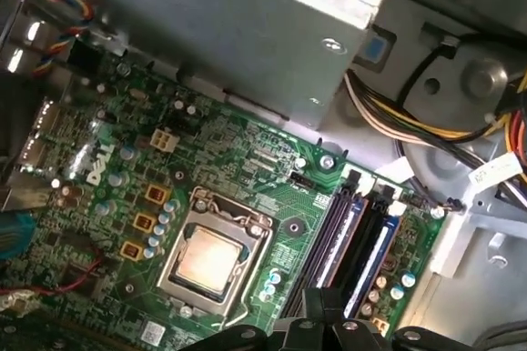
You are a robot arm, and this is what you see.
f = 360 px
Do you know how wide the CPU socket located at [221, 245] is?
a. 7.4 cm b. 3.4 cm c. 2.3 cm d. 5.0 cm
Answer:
d.
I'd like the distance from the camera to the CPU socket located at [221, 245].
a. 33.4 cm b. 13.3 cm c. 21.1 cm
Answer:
c.
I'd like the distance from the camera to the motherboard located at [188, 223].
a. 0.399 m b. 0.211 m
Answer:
b.
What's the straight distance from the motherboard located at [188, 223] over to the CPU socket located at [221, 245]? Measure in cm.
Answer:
2.4 cm
